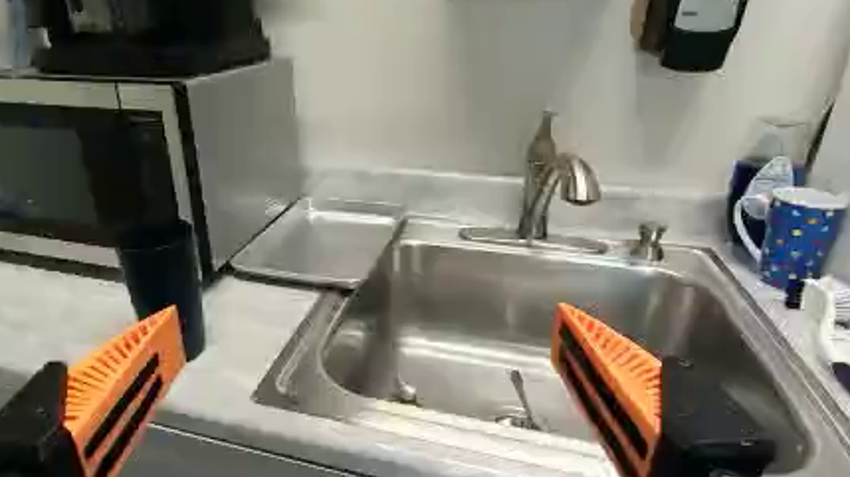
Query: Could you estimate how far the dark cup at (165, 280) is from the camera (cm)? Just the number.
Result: 53.8
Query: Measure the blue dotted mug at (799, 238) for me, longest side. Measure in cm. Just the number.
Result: 16.1
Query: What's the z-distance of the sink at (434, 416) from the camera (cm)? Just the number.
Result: 50.8
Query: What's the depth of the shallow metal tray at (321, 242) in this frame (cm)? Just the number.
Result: 89.2
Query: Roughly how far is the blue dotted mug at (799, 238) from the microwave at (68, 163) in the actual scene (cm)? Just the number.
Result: 107.5
